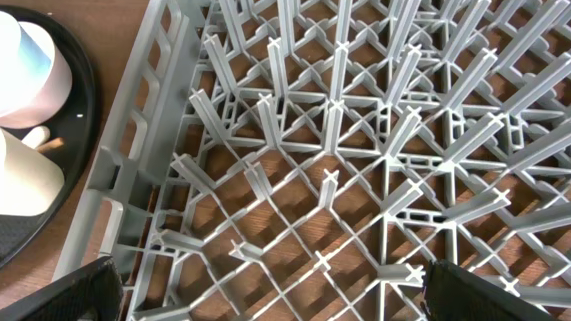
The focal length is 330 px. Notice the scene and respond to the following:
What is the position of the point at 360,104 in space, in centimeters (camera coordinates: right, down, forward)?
(7.4, -5.6, 32.4)

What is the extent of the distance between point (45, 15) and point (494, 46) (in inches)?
20.58

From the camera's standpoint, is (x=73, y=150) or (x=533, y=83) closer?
(x=533, y=83)

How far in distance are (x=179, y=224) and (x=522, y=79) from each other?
356 mm

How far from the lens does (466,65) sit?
336 mm

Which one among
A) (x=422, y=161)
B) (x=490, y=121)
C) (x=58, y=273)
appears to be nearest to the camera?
(x=58, y=273)

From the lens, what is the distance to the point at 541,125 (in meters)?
0.307

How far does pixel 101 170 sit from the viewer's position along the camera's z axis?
8.93 inches

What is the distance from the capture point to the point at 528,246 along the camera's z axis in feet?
0.904

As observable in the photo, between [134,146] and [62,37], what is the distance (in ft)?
0.745

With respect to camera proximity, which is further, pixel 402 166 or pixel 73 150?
pixel 73 150

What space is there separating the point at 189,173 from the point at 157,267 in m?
0.108

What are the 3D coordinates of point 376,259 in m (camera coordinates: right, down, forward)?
(0.077, 0.083, 0.278)

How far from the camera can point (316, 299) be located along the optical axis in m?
0.275

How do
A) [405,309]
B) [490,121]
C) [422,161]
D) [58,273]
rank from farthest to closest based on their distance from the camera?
[422,161] → [405,309] → [490,121] → [58,273]

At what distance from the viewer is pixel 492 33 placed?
1.153ft

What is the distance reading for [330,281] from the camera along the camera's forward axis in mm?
267

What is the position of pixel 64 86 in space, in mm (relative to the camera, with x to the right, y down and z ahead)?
(-241, -81, 340)

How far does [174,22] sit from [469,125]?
29.8 centimetres

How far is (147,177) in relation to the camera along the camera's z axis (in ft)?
0.913

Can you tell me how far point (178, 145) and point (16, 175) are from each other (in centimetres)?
13.5

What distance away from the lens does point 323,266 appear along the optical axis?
0.901ft

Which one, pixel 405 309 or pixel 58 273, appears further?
pixel 405 309
